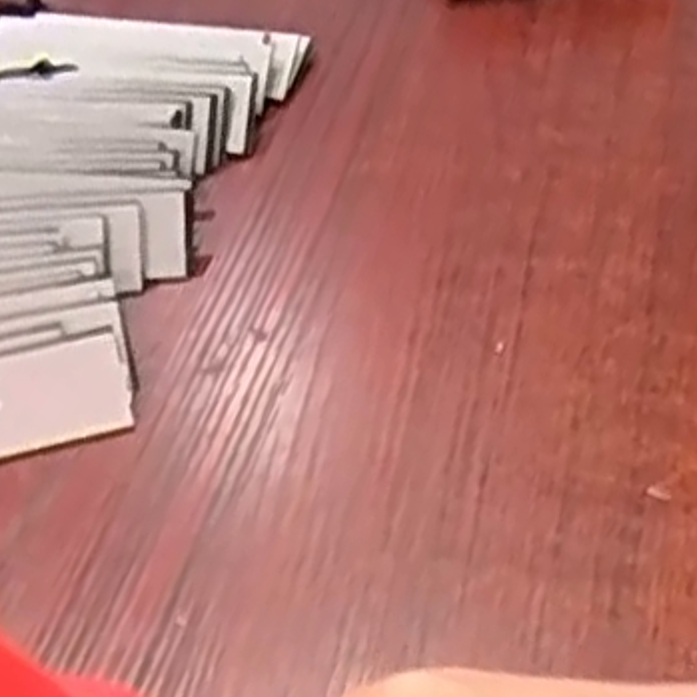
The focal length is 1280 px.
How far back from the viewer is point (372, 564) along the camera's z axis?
380mm

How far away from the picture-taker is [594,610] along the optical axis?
1.177ft

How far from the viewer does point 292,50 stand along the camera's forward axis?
0.542 meters

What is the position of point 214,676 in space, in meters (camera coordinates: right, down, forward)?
(-0.036, 0.089, 0.352)

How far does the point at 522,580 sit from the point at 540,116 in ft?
0.728

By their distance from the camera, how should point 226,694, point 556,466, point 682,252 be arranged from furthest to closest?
point 682,252
point 556,466
point 226,694

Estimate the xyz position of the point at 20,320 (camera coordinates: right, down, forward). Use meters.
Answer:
(-0.109, -0.009, 0.435)

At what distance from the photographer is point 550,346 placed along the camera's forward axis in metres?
0.427

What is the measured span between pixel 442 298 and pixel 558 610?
133mm

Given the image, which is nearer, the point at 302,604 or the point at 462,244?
the point at 302,604

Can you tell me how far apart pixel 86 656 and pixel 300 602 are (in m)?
0.061

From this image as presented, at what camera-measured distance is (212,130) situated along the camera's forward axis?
511 millimetres

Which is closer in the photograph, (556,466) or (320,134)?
(556,466)

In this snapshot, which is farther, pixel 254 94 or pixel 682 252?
pixel 254 94

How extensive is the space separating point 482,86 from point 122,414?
0.223 metres

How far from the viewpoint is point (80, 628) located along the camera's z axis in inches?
14.72

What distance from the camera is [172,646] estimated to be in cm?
36.1

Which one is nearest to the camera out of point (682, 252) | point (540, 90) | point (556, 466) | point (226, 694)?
point (226, 694)

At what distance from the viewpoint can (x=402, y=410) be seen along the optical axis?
1.387 ft

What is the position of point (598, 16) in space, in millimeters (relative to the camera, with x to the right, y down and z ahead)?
(113, -150, 570)

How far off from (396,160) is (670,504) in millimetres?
200

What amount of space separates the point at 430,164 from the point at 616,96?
8.2cm

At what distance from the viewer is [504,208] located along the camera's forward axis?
47.8 cm
